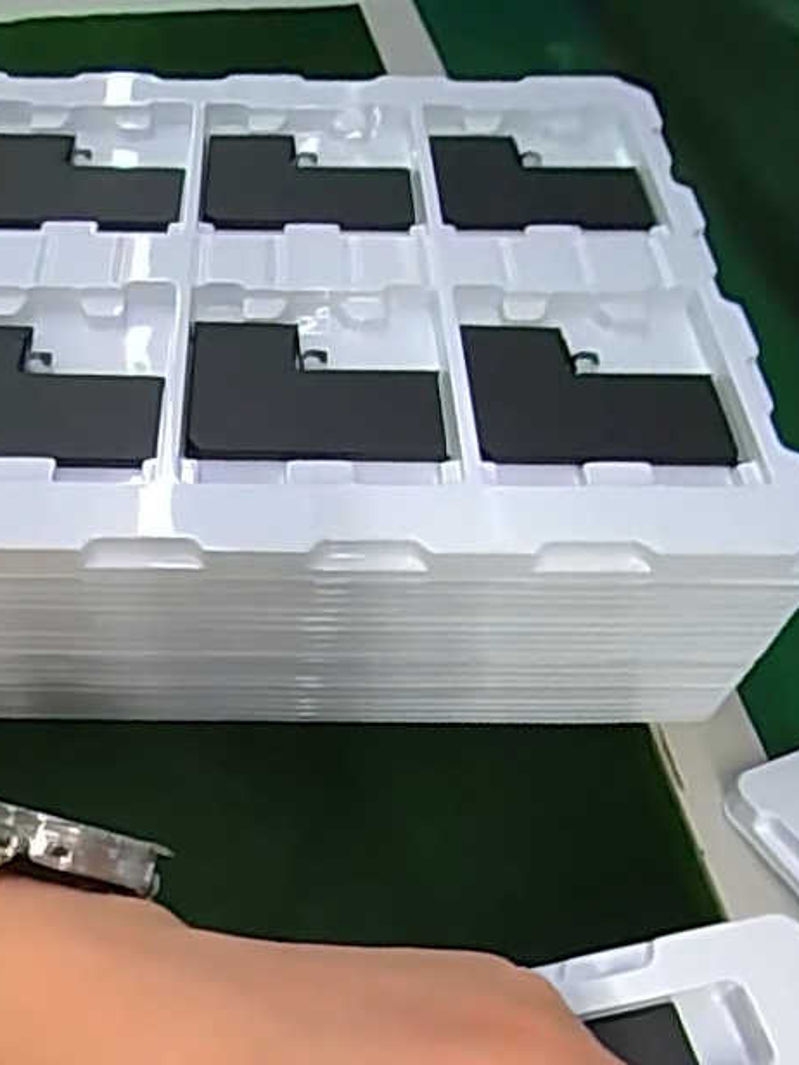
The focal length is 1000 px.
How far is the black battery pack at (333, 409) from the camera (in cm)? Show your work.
Endpoints: (185, 394), (439, 394)
Physical span ≈ 9.2 cm
Apparent span = 439 - 185 = 254 px
Depth = focal length × physical span / apparent span = 1000 × 9.2 / 254 = 36.2 cm
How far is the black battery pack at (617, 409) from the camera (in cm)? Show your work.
Endpoints: (470, 396), (718, 396)
Physical span ≈ 8.9 cm
Apparent span = 718 - 470 = 248 px
Depth = focal length × physical span / apparent span = 1000 × 8.9 / 248 = 35.9 cm
